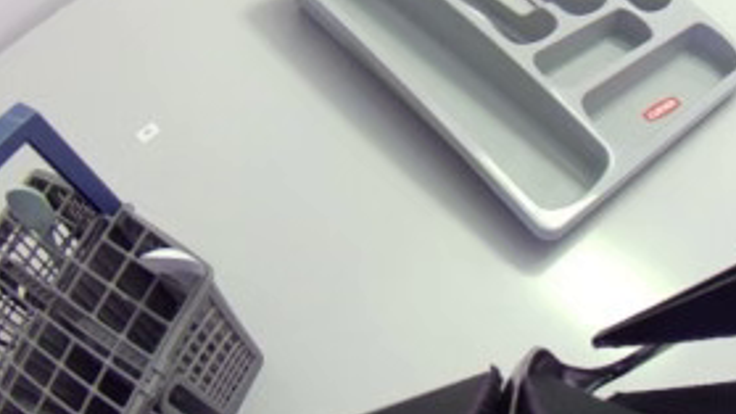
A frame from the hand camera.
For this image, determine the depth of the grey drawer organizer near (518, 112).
~45.4 cm

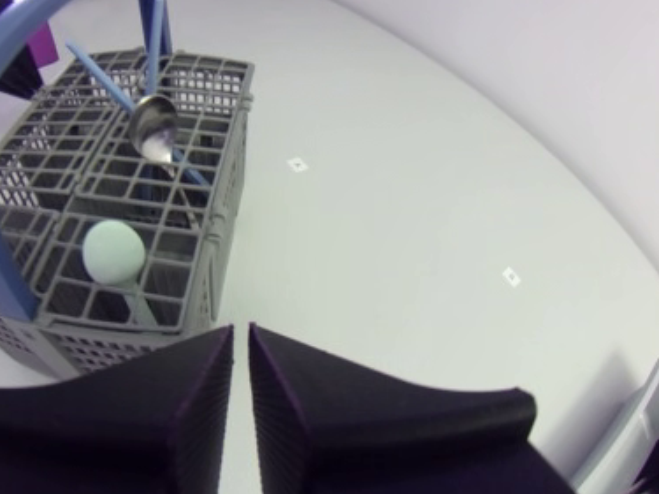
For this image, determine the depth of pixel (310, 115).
~44.2 cm

